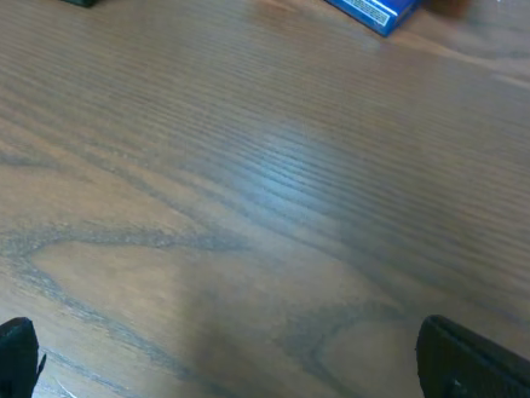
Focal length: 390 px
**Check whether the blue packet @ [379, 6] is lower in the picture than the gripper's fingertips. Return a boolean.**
False.

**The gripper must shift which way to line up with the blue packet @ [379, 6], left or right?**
To line up with the blue packet @ [379, 6], the gripper must shift right.

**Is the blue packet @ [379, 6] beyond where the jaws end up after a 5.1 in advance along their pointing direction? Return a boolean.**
true

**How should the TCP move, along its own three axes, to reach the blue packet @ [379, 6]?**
Using the gripper's own axes, the move from the fingertips to the blue packet @ [379, 6] is 4.0 in right, 3.3 in up and 8.5 in forward.

